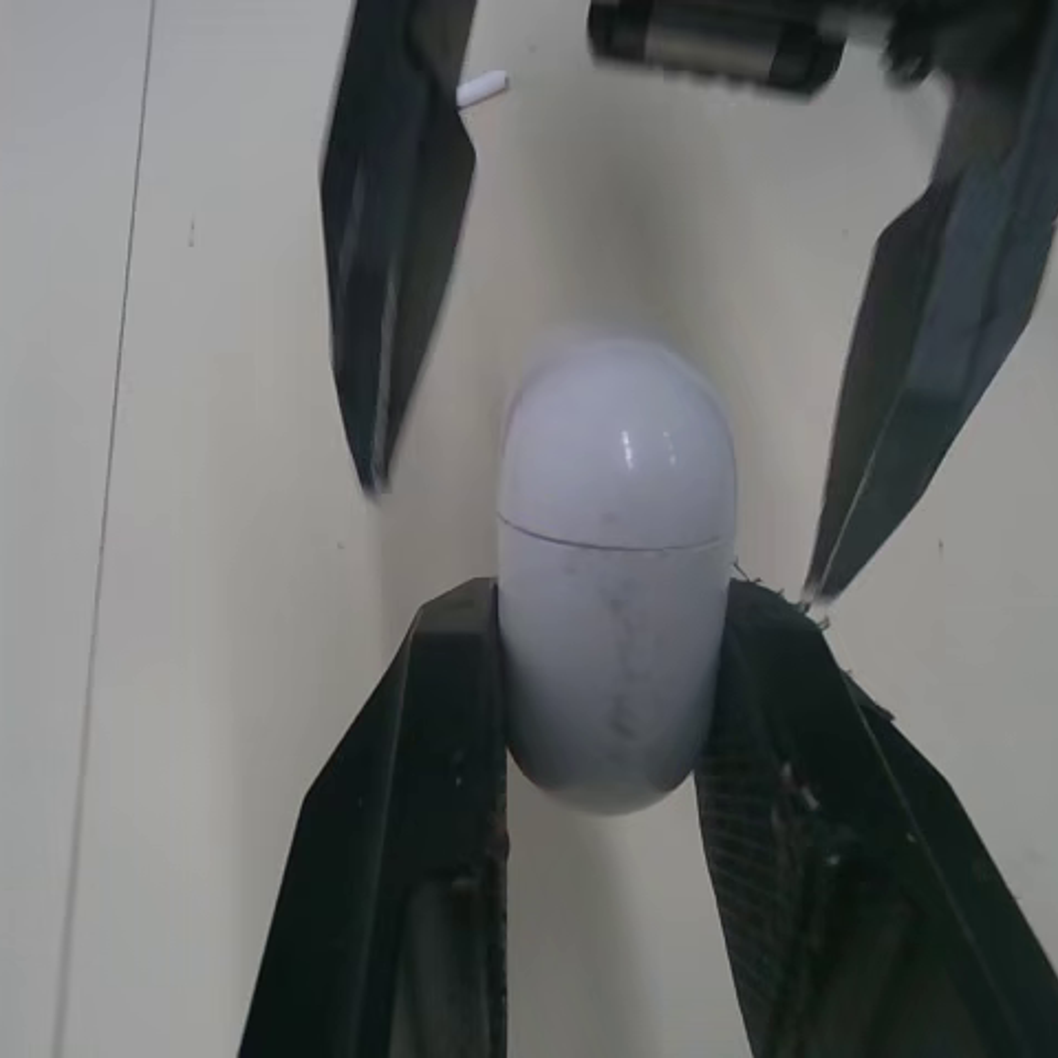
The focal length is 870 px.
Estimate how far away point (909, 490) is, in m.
0.10
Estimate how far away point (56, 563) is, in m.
0.26
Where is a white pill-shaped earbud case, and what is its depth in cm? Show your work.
Position in the image: (613, 585)
Opposite edges: (608, 812), (622, 338)
Size in the image = sqrt((622 - 608)^2 + (812 - 338)^2) = 474 px
Physical size: about 4.2 cm
Distance = focal length * physical size / size in the image = 870 * 4.2 / 474 = 7.7 cm
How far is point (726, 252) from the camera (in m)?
0.24
